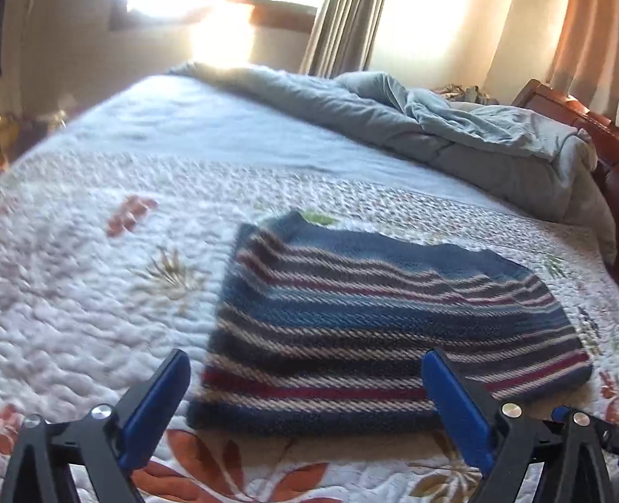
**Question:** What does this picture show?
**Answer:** A folded, striped knit garment lies on a bed with a floral quilted cover and rumpled bedding behind it, with blue-padded gripper fingers in the foreground.

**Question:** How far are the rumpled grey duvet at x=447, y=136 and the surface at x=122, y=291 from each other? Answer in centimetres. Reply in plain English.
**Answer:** They're about 87.6 cm apart.

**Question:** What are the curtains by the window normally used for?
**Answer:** They are used to block out light and give privacy.

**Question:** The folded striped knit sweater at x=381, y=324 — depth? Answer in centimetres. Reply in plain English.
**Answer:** Depth: 24.2 cm.

